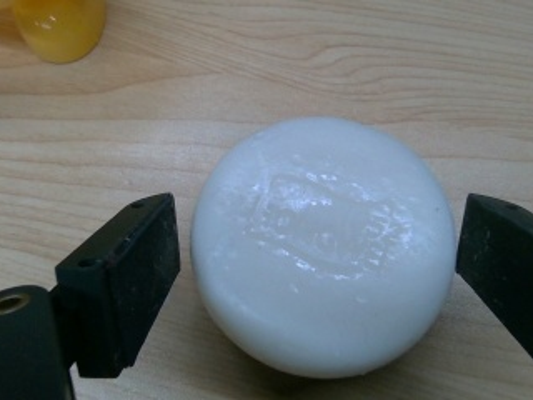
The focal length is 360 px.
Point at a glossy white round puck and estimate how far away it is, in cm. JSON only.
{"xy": [318, 242], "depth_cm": 8.2}
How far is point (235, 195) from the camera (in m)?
0.09
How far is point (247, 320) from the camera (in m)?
0.08
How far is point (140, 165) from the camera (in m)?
0.13
